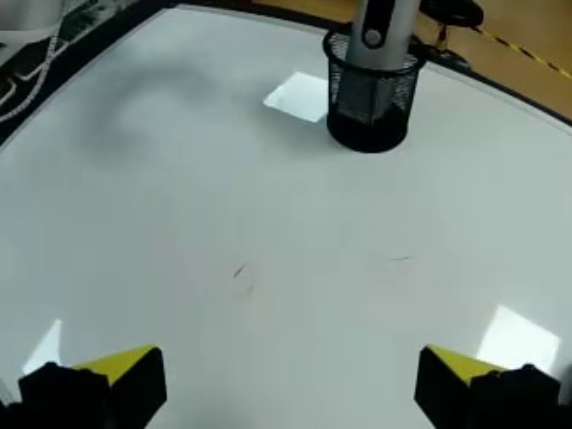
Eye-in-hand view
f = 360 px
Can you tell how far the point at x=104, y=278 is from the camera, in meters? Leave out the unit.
0.284

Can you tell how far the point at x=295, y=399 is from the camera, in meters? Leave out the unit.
0.224

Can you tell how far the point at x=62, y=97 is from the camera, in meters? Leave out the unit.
0.442

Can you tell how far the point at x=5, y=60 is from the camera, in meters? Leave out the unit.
1.255

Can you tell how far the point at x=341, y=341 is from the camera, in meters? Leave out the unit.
0.243

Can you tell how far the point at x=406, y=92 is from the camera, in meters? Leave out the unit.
0.278

